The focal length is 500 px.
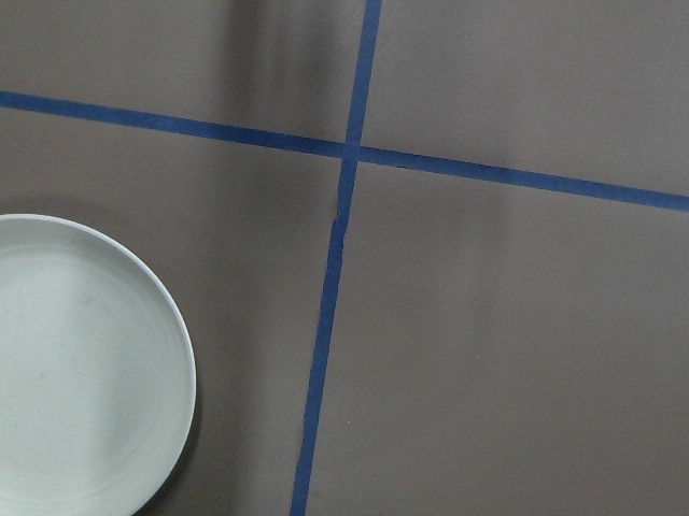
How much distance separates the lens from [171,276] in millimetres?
325

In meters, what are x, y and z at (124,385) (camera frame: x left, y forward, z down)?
(0.144, 0.323, 0.084)

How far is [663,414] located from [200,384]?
0.32 meters

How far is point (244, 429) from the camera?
1.079 feet

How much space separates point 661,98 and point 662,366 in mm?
182

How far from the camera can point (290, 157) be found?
0.33m

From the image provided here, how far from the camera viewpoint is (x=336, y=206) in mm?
327

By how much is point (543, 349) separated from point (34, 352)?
1.095 ft

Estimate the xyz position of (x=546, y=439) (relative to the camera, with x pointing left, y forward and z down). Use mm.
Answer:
(-136, 337, 124)

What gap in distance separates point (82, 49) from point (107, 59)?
0.02 metres

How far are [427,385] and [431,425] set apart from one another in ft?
0.09

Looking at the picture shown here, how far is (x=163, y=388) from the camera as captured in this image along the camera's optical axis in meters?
0.32

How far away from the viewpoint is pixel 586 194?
334 millimetres

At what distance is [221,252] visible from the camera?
0.33 metres

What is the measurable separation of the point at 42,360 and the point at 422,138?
28.7 cm

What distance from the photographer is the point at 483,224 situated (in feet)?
1.09

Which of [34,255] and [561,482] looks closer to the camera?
[34,255]

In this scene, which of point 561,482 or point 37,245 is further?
point 561,482

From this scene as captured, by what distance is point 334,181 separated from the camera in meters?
0.33

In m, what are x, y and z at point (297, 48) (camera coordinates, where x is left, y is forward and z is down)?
(0.031, 0.324, -0.135)
